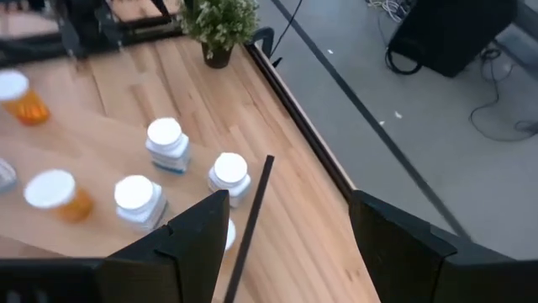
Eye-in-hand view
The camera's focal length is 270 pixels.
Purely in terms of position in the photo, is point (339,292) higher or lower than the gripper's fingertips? Lower.
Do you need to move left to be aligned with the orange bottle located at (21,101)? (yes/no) Yes
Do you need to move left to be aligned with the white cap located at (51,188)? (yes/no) Yes
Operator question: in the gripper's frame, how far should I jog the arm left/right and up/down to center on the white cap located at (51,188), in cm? 24.3 cm to the left, then 8.3 cm down.
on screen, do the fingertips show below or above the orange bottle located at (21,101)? Below.
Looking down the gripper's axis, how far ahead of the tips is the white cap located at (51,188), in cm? Approx. 16.2 cm.
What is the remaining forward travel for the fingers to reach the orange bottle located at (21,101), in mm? Approximately 258 mm.
